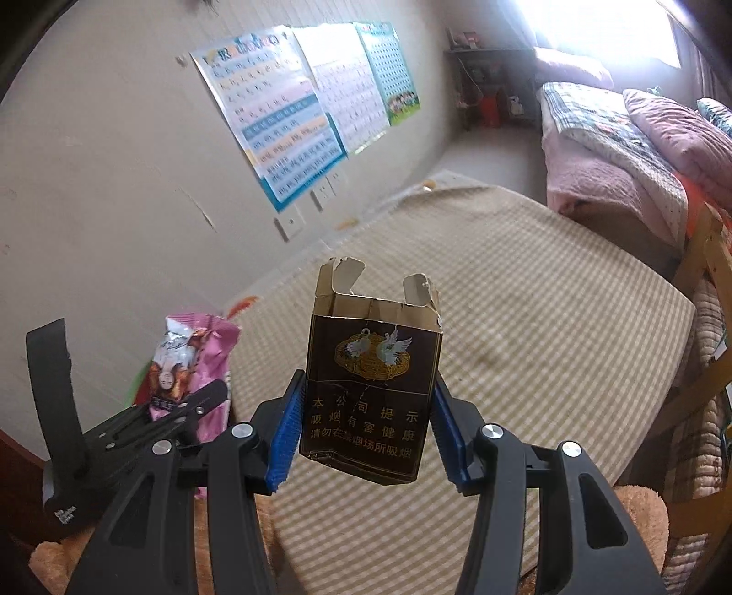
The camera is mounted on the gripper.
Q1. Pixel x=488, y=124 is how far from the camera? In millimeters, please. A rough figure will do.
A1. About 1820 millimeters from the camera.

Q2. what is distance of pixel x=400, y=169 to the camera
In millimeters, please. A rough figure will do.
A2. 1279 millimeters from the camera.

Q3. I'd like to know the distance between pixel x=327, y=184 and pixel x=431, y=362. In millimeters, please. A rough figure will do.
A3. Roughly 955 millimeters.

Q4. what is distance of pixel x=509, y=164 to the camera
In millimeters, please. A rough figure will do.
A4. It's roughly 1377 millimeters from the lens.

